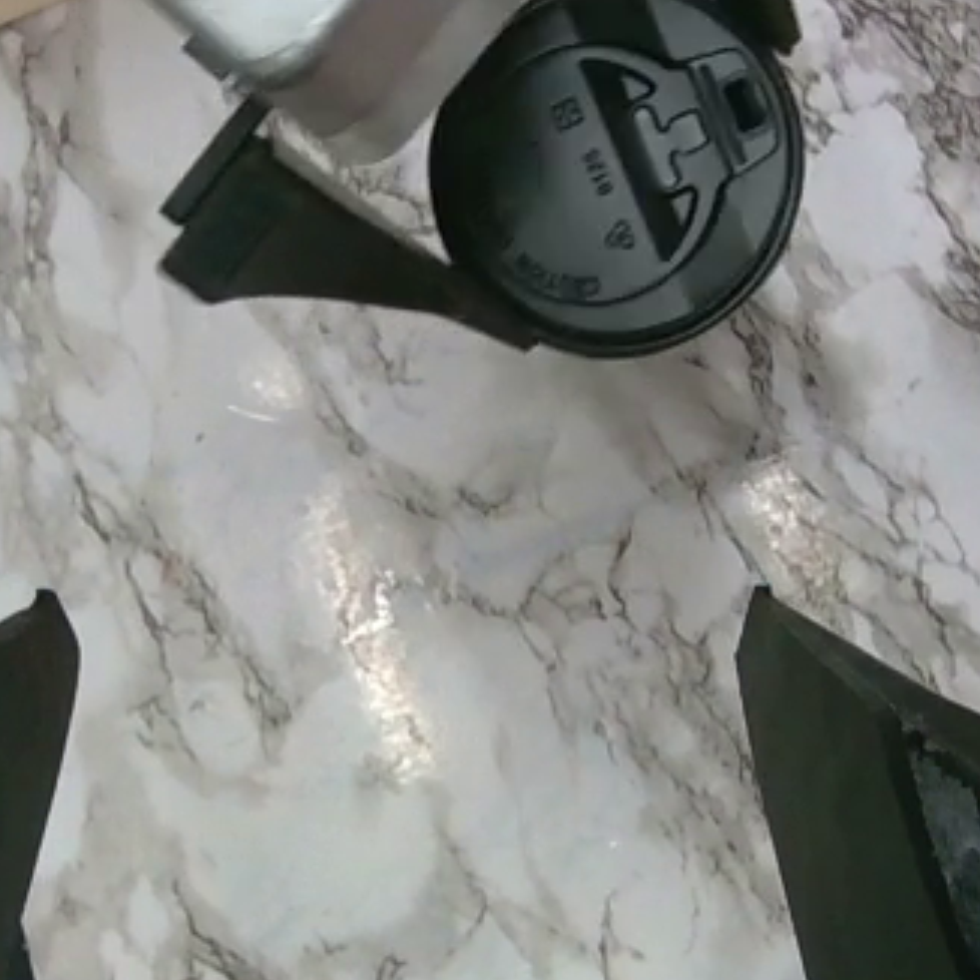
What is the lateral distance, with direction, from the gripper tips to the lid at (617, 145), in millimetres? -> Right 45 millimetres
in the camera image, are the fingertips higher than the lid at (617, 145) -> No
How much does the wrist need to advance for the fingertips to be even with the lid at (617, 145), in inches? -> ~6 inches
